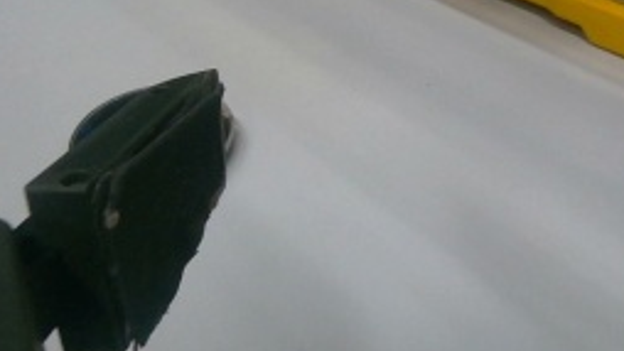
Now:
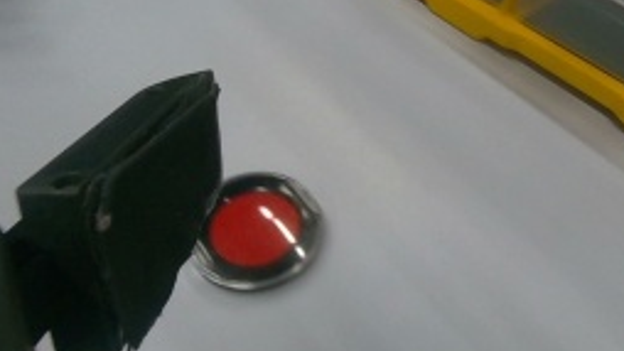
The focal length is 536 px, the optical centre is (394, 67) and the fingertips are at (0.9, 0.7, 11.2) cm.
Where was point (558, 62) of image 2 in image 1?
out of view
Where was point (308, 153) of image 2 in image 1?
[240, 78]
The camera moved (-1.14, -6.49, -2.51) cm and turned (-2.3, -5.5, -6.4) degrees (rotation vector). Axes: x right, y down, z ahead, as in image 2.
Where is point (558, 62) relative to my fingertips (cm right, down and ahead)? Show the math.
Same point in image 1: out of view, so can't triangulate
Depth ≈ 35.6 cm
Right of the camera = (x - centre x) × depth / focal length = (558 - 394) × 35.6 / 536 = 10.9 cm
Down from the camera = (y - centre y) × depth / focal length = (62 - 67) × 35.6 / 536 = -0.3 cm
From the fingertips = (right, down, depth) - fingertips = (10.9, -0.3, 35.6) - (0.9, 0.7, 11.2) = (10.0, -1.0, 24.4) cm
Between the fingers? no
